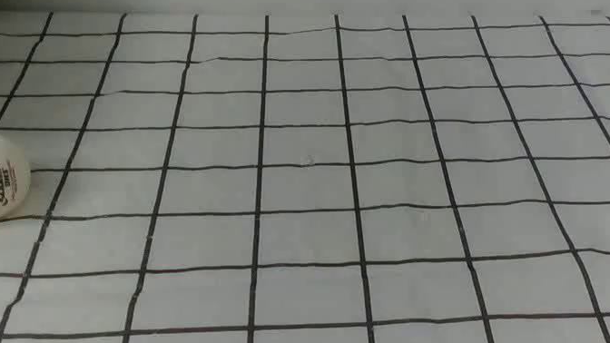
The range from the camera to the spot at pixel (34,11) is 59 centimeters.
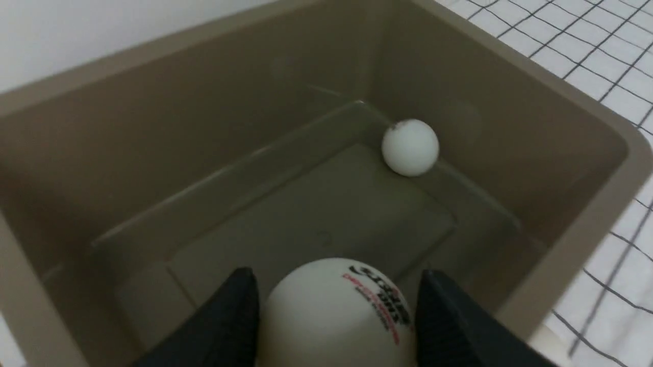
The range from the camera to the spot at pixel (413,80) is 34 centimeters.
